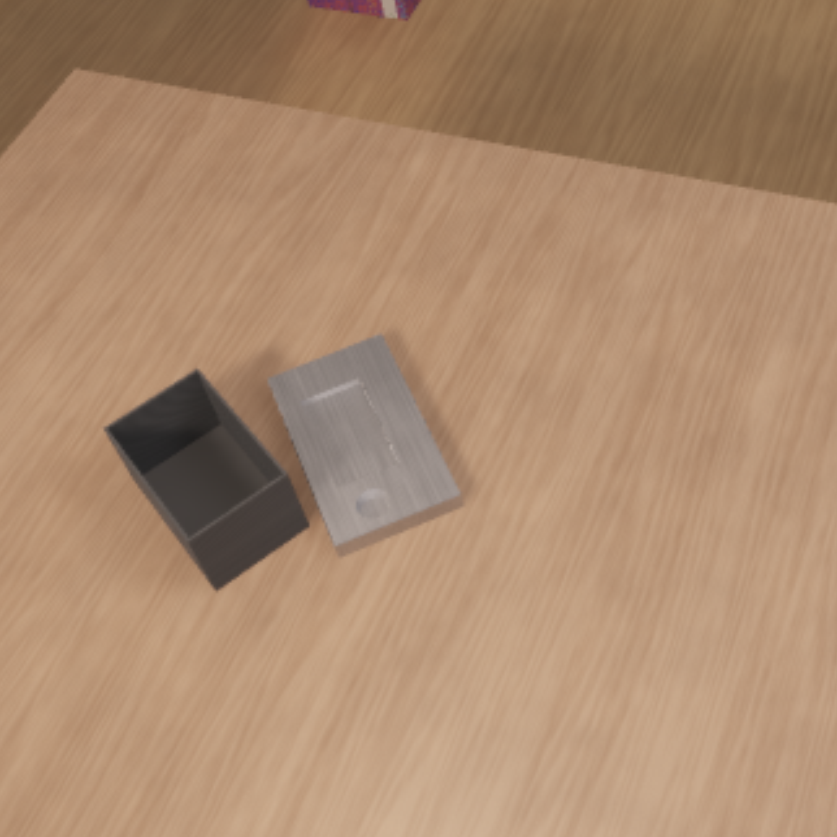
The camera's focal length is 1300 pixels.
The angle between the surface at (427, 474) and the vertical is 90°.
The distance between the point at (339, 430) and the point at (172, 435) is 91 millimetres.
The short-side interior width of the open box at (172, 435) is 55 millimetres.
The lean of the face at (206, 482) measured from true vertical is 90°.
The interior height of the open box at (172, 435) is 48 millimetres.
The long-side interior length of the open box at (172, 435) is 88 millimetres.
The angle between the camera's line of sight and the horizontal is 53°.
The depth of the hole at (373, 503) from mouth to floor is 9 millimetres.
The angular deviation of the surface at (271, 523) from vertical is 0°.
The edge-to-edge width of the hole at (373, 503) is 18 millimetres.
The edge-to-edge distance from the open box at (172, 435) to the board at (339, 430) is 8 millimetres.
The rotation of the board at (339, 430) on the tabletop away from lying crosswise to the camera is 69°.
